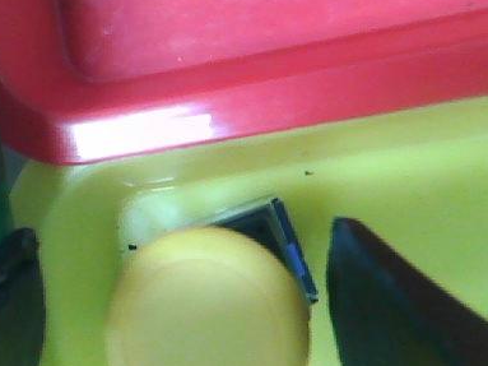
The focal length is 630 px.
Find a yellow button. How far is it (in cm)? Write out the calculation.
Pixel: (208, 329)
Edge pixels: (107, 324), (307, 324)
Apparent size = 307 − 107 = 200 px
Real size ≈ 3.7 cm
Distance from the camera = focal length × real size ÷ apparent size = 630 × 3.7 ÷ 200 = 11.7 cm
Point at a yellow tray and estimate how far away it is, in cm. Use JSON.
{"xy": [474, 186], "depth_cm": 18.1}
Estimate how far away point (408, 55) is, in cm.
15.7
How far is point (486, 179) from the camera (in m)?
0.181
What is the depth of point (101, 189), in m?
0.179
